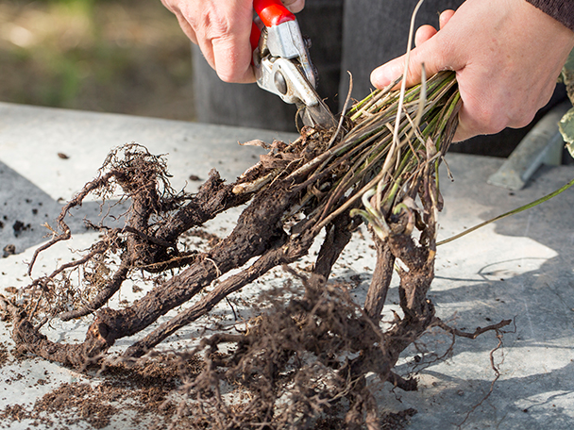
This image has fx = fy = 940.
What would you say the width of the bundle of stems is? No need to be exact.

8 cm

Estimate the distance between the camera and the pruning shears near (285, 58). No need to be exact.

64 cm

